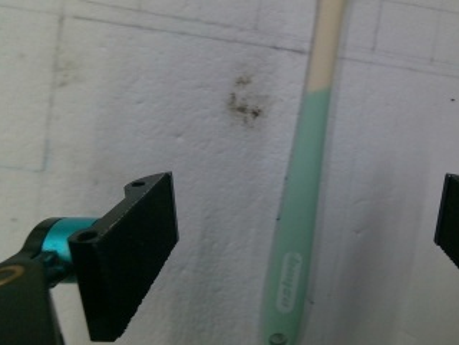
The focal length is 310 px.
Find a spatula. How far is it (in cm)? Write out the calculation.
Position in the image: (297, 237)
Endpoints: (288, 169), (320, 174)
Apparent size = √((320 − 288)² + (174 − 169)²) = 32 px
Real size ≈ 1.3 cm
Depth = focal length × real size / apparent size = 310 × 1.3 / 32 = 12.6 cm
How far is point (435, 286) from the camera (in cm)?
13.0
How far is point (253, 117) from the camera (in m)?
0.126
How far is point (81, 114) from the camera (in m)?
0.126
